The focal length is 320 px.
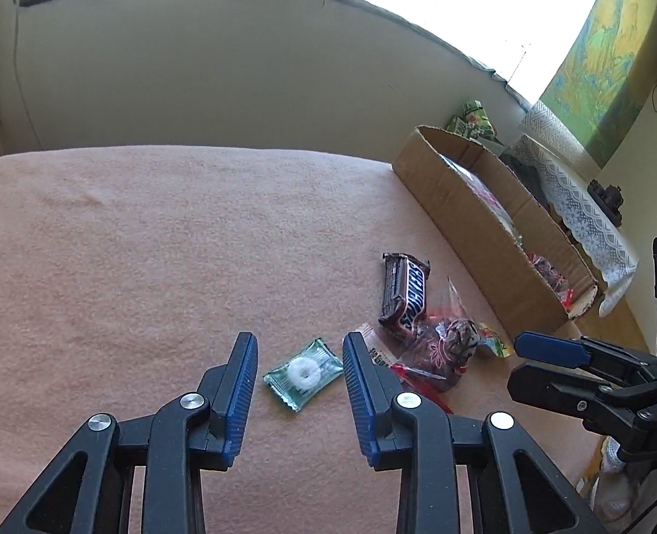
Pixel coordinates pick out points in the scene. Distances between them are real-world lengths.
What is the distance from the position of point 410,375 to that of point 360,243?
117 mm

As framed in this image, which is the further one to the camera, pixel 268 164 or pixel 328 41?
pixel 328 41

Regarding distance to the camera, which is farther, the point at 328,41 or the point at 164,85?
the point at 328,41

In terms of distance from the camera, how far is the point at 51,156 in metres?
0.18

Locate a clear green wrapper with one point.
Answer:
(303,373)

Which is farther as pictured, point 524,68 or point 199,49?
point 524,68

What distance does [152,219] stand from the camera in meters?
0.19

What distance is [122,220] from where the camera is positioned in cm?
17.7

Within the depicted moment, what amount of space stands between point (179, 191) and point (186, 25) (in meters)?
0.45

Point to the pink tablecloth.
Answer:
(101,252)

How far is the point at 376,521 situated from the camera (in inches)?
4.82

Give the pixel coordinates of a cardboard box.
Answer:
(469, 227)

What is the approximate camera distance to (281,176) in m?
0.27

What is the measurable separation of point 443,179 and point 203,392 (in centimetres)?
28.4

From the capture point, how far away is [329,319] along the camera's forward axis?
0.20m

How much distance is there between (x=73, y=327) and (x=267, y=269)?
0.13 m

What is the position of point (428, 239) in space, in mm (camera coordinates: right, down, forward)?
(98, -27, 294)

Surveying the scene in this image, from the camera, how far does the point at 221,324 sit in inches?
6.51

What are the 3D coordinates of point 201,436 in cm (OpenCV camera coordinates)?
(-3.1, 4.3, 6.7)

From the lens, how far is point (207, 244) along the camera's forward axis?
195 mm
